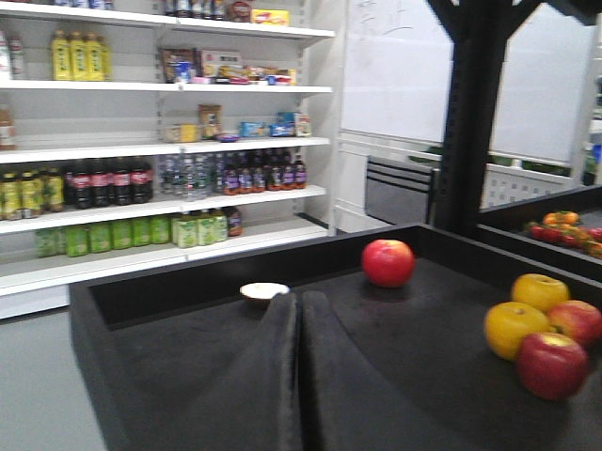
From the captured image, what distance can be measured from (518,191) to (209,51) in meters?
1.761

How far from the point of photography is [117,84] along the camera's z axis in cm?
212.4

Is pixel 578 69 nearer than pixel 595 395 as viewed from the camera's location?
No

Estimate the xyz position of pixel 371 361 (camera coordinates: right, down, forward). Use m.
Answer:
(0.100, 0.209, 0.644)

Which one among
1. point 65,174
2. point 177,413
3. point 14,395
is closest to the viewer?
point 177,413

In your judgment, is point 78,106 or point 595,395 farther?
point 78,106

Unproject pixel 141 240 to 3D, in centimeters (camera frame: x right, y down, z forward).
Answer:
(-84.0, 16.0, 249.8)

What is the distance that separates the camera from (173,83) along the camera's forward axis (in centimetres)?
239.1

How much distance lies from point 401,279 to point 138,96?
2.051 metres

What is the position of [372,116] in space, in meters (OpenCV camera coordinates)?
(0.346, -0.442, 2.201)

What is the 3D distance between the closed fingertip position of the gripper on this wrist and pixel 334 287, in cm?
76.0

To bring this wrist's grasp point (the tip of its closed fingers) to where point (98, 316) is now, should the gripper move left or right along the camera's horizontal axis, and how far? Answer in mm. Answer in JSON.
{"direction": "left", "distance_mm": 259}

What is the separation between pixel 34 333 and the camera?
1.972 m

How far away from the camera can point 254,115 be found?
2.841 metres

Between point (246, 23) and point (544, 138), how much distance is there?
154.8 cm

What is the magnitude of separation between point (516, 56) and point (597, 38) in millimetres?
241

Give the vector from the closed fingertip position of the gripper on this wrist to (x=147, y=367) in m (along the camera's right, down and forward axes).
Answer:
(-0.198, 0.176, 0.493)

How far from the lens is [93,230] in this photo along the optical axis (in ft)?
7.746

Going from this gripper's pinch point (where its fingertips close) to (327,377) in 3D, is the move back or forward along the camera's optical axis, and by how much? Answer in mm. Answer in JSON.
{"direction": "back", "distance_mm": 42}

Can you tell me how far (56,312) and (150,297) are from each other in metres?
1.673

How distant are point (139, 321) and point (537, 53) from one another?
1418 mm

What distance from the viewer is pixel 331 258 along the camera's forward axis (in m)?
0.924

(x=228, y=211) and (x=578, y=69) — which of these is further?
(x=228, y=211)

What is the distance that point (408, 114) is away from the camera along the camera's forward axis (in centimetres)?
200.6

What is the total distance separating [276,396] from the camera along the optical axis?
0.072 meters

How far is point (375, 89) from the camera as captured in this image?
7.032 feet

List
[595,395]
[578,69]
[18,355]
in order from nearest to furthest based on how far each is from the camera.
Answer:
[595,395] < [578,69] < [18,355]
